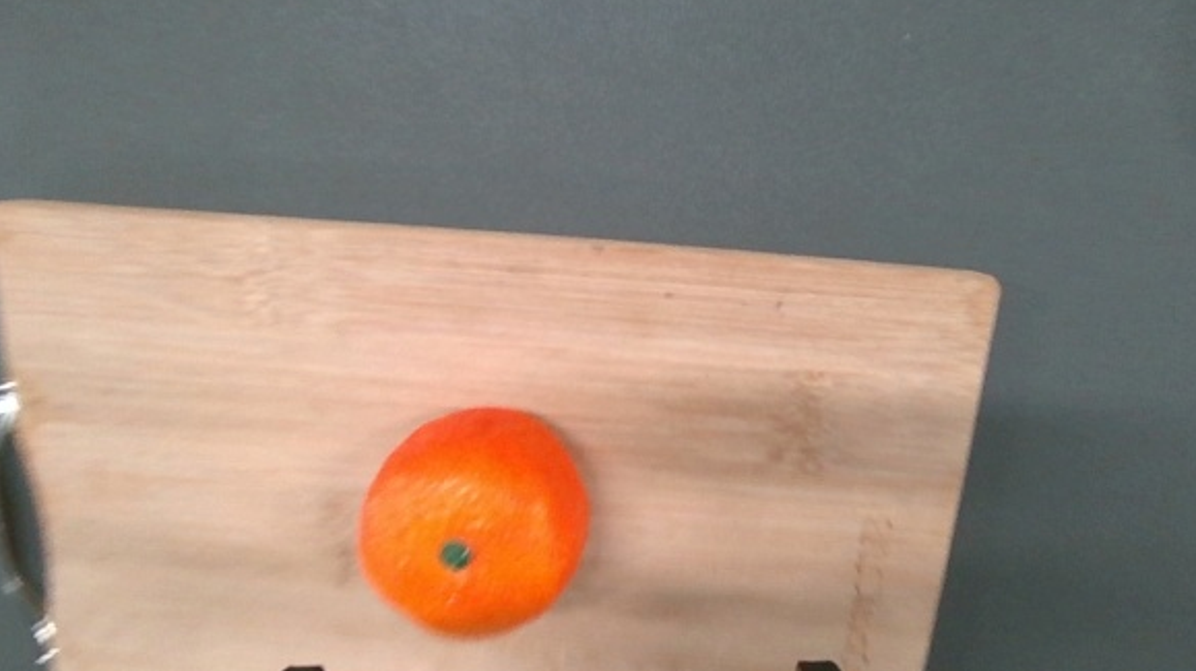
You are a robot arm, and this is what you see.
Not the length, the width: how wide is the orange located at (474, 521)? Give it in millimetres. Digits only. 64
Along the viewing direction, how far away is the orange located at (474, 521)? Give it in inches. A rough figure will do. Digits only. 9
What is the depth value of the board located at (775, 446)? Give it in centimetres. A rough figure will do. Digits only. 27
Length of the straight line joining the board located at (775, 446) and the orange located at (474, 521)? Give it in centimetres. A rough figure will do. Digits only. 11
